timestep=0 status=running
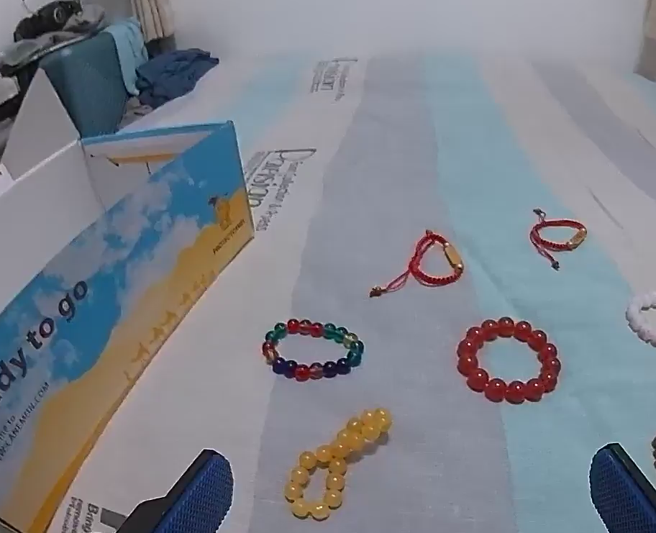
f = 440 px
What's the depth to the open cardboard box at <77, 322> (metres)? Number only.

0.245

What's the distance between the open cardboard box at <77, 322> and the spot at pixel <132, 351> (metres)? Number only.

0.060

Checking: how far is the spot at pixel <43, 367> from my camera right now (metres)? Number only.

0.219

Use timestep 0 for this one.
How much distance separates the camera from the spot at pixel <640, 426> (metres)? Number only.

0.220

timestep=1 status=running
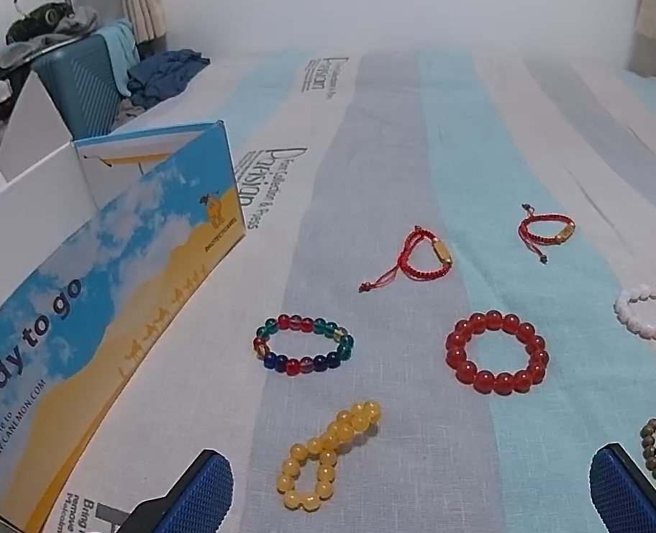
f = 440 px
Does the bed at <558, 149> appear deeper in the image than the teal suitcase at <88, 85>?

nope

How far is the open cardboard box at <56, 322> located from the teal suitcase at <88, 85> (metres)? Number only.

0.974

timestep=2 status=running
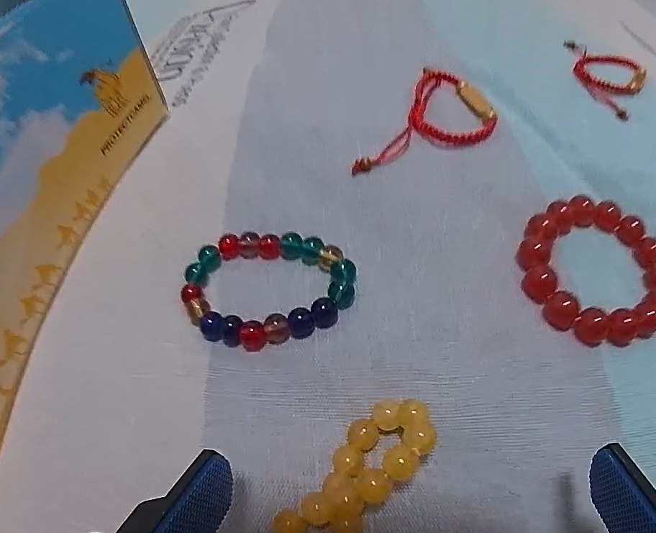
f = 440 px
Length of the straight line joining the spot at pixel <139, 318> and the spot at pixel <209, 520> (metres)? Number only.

0.105

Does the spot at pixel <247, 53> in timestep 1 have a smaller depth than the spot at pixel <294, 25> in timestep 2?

nope

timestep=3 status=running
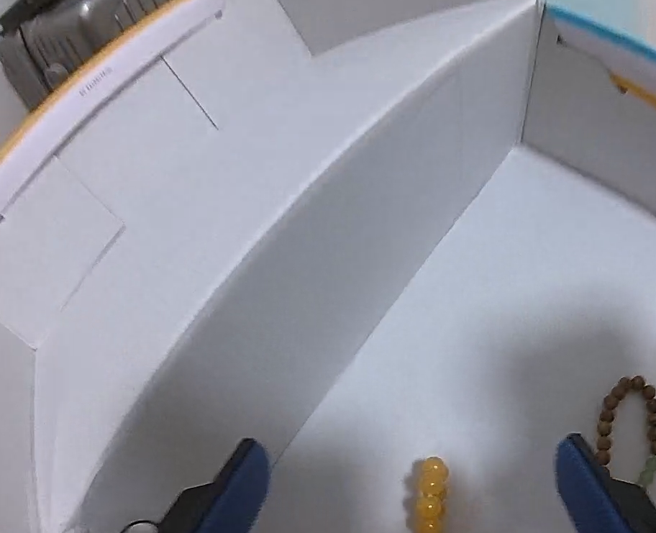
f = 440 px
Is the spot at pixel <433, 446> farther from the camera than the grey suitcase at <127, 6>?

nope

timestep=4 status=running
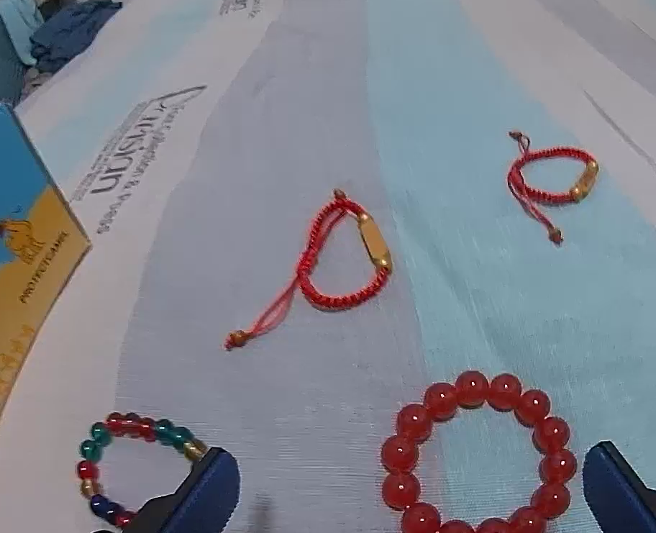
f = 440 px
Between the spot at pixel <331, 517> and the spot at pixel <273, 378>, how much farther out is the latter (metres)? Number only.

0.042

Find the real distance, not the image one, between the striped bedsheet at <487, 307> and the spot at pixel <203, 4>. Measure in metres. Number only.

0.891

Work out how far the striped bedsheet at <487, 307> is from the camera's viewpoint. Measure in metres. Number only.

0.187

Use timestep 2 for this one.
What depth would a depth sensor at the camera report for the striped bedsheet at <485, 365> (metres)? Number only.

0.143

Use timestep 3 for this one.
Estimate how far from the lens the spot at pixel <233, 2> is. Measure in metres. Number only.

0.329

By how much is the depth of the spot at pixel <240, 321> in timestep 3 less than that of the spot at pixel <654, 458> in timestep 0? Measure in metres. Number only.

0.056

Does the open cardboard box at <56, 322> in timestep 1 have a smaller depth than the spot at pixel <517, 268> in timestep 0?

yep

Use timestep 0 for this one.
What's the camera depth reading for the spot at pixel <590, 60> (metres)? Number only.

1.085

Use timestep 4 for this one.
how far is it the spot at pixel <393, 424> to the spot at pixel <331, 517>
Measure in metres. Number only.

0.043

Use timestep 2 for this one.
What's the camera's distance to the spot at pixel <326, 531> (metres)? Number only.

0.117

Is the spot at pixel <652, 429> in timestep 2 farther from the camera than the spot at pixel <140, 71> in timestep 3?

nope

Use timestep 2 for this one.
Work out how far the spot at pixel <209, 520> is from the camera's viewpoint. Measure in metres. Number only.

0.095

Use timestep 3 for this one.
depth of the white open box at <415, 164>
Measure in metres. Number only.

0.192

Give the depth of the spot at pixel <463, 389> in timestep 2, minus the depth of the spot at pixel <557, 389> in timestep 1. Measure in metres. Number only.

-0.118

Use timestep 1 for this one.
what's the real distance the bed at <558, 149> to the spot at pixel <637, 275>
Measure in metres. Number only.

0.360

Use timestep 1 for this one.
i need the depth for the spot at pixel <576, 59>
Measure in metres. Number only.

1.109

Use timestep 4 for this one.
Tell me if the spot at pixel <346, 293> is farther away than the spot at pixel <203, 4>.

nope

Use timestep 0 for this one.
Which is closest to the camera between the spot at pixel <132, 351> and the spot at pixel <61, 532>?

spot at pixel <61, 532>

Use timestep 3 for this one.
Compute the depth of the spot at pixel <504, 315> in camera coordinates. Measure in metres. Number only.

0.230

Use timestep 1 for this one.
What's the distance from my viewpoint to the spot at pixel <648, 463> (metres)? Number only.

0.197

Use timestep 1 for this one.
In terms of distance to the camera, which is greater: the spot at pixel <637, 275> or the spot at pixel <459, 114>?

spot at pixel <459, 114>

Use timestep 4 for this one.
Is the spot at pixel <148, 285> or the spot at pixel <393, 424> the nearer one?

spot at pixel <393, 424>

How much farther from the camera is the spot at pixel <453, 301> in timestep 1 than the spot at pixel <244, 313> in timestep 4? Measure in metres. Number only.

0.126

